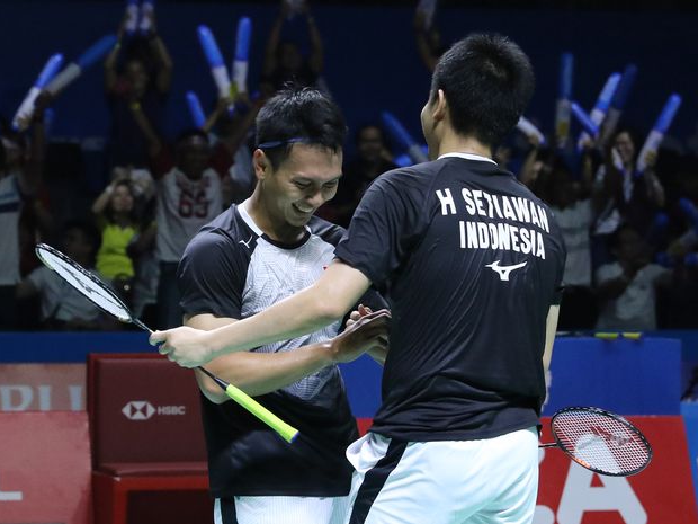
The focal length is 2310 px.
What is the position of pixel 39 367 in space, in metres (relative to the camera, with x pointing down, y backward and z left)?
(0.67, -14.55, 1.94)

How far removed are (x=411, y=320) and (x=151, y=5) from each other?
13.0 m

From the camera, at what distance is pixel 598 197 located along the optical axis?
18.2 meters

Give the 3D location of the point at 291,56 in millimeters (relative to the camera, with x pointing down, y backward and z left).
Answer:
(-1602, -18088, 453)

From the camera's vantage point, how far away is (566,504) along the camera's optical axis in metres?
10.8

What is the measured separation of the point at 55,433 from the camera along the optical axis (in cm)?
1104

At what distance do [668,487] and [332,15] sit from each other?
11739 mm

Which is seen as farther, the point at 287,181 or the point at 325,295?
the point at 287,181

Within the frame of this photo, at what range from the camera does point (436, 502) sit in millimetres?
5279

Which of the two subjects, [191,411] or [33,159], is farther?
[33,159]

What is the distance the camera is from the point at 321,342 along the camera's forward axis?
20.2 ft

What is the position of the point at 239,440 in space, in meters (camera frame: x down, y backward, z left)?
(0.47, -6.17, 0.29)

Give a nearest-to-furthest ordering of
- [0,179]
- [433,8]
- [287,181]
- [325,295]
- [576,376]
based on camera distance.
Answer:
[325,295] → [287,181] → [576,376] → [0,179] → [433,8]

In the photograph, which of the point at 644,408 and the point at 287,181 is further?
the point at 644,408

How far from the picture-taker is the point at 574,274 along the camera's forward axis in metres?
17.4

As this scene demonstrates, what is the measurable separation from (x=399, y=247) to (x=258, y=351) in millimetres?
956

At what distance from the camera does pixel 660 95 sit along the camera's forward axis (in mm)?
22846

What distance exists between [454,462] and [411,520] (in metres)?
0.16

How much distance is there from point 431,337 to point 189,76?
1642 centimetres

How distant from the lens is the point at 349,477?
6299 millimetres

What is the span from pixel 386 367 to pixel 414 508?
373 mm

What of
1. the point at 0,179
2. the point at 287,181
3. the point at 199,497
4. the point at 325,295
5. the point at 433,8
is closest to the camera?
the point at 325,295

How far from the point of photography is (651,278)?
18.0m
